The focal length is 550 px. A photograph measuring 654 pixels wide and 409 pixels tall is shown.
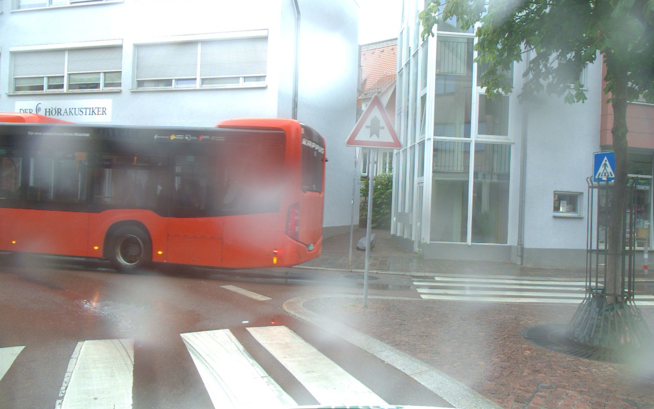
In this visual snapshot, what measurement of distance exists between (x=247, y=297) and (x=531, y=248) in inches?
378

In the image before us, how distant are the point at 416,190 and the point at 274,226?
8.18 metres

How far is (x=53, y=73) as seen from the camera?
1855 cm

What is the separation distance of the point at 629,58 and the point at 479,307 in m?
3.83

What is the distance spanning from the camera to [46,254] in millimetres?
11134

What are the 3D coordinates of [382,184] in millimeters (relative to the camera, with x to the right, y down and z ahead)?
(2451, -782, 26706)

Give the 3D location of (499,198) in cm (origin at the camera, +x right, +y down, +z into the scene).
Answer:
(541, -9, 1775)

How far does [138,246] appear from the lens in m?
10.9

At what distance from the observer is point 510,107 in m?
16.4

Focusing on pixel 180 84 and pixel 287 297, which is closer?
pixel 287 297

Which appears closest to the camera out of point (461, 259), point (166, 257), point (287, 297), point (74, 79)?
point (287, 297)

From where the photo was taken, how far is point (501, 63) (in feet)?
24.5

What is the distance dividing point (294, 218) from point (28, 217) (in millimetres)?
5589

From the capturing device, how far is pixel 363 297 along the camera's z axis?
8.62 m

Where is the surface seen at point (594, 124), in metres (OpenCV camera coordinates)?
(7.63, -2.12, 16.00)

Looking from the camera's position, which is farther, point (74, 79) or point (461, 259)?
point (74, 79)

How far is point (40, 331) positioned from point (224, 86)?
839 centimetres

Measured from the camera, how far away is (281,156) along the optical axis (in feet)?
34.4

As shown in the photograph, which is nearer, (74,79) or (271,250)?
(271,250)

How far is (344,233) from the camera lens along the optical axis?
2237cm

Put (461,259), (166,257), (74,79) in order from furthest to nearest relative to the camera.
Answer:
(74,79) > (461,259) > (166,257)

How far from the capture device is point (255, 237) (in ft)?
33.7

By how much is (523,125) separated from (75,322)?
12557 mm
